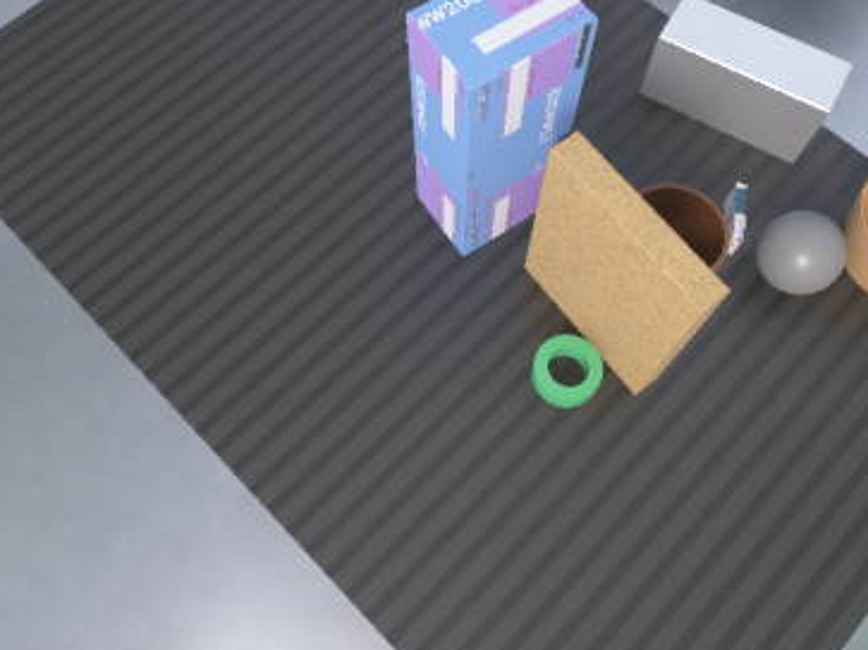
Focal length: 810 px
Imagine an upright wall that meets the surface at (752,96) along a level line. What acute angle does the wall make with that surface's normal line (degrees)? 90°.
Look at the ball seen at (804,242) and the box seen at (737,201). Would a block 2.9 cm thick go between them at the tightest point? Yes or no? No.
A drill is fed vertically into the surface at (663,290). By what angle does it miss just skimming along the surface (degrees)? 1°.
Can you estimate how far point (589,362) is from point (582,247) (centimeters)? 11.0 cm.
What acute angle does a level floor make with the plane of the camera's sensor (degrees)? 21°.
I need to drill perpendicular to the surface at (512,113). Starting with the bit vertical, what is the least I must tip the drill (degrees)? 90°.
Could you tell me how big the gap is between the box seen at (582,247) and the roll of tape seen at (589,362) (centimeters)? 0.6 cm.
